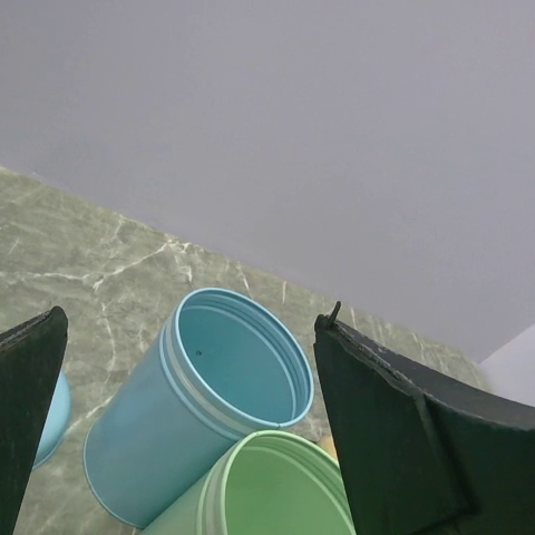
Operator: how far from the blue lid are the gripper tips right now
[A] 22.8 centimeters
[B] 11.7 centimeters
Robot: [A]
